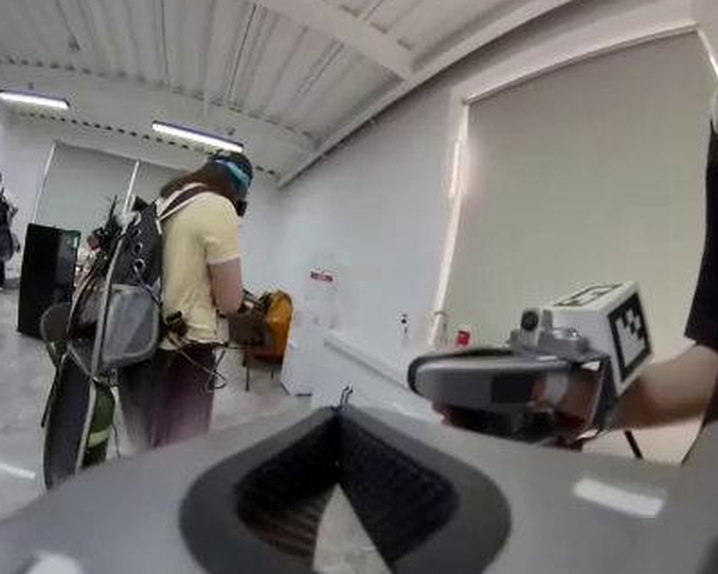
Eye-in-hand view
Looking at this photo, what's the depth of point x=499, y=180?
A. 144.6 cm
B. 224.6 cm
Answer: A.
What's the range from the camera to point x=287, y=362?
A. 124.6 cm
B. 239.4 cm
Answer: B.
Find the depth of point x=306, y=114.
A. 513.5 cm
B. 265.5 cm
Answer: B.
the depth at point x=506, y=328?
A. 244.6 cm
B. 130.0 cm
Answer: B.
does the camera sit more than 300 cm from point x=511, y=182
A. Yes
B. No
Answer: B.
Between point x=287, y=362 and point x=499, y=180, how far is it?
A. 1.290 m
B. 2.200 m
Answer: B.
